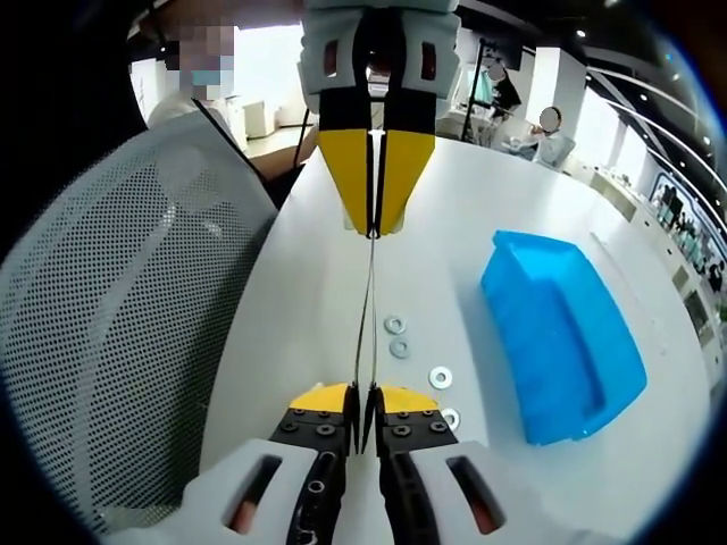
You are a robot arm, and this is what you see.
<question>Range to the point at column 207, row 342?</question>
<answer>16.3 centimetres</answer>
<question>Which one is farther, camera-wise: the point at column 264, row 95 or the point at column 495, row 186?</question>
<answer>The point at column 264, row 95</answer>
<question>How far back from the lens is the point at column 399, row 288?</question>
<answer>19.5 centimetres</answer>
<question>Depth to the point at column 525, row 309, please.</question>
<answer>13.6 centimetres</answer>
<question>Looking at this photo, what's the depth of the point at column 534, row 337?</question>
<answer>12.4 centimetres</answer>
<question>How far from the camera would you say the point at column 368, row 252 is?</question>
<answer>22.5 centimetres</answer>
